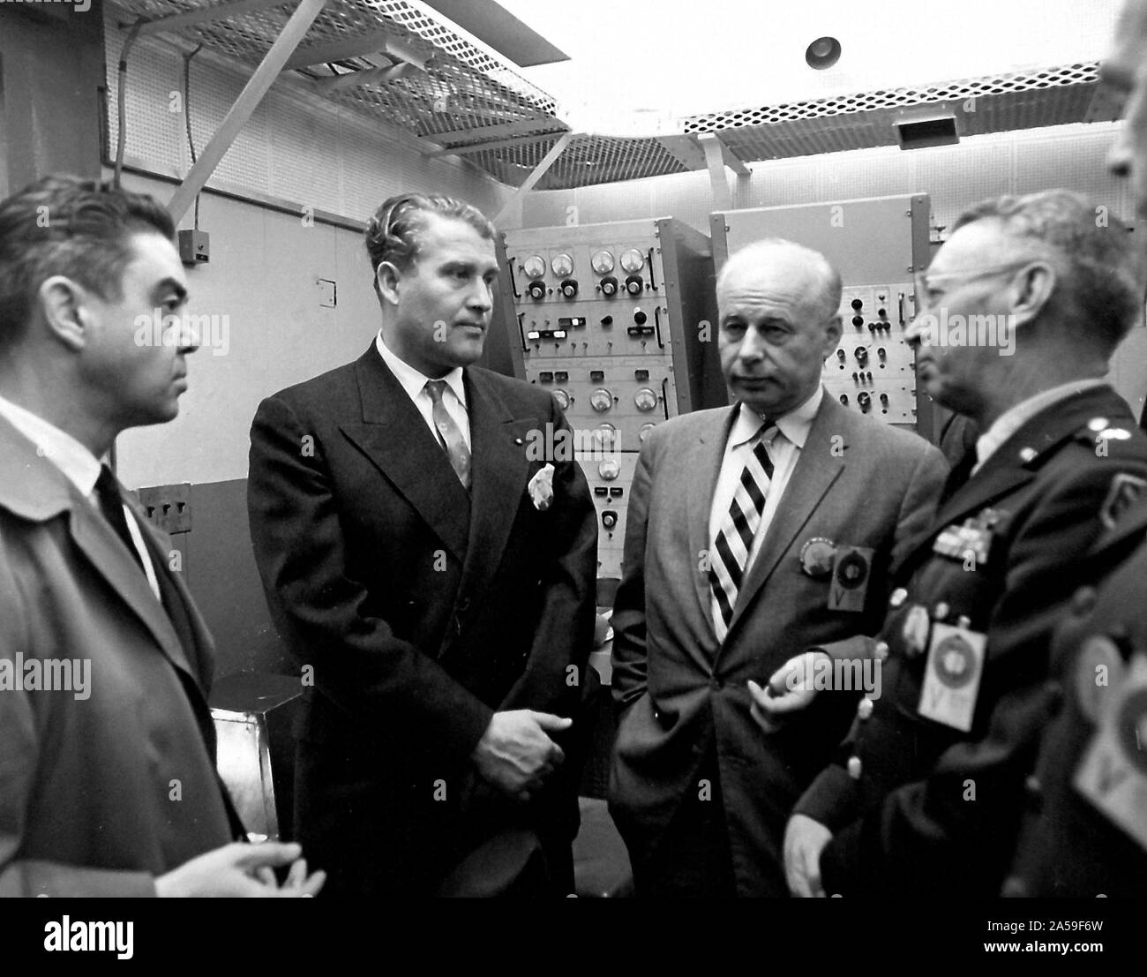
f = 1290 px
Query: What's the camera's distance to the metal ceiling grate seen at column 895, row 100?
Result: 3.3 m
Query: Estimate the real-world distance between the man in light gray suit seen at column 752, row 587 and the man in dark suit seen at column 427, row 574.
Result: 0.5 m
Query: depth of the name tag seen at column 952, row 675
Result: 1.4 m
Query: Estimate the camera's range to pixel column 999, row 615.
Result: 1.3 m
